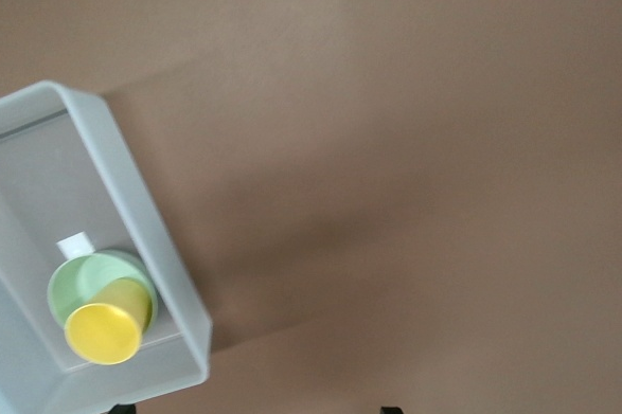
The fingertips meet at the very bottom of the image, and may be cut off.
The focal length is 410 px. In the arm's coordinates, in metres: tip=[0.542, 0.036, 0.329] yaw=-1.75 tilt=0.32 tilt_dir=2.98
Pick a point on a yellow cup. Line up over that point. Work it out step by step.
Yellow cup: pixel (105, 329)
Going straight down, the gripper lands at: (273, 196)
Gap right in the picture ≈ -0.183 m
Gap up in the picture ≈ -0.117 m
Picture right, in the arm's axes = (cos(yaw), sin(yaw)) = (cos(-1.75), sin(-1.75)) = (-0.178, -0.984)
Picture up, in the arm's axes = (-sin(yaw), cos(yaw)) = (0.984, -0.178)
Move = gap right × picture right + gap up × picture up = -0.183 × (-0.178, -0.984) + (-0.117) × (0.984, -0.178) = (-0.083, 0.201) m
Target = tip + move = (0.542, 0.036) + (-0.083, 0.201) = (0.459, 0.237) m
Length of the move = √((-0.083)² + 0.201²) = 0.217 m
Lined up before the move (within 0.02 m)? 0.217 ≥ 0.02, so no
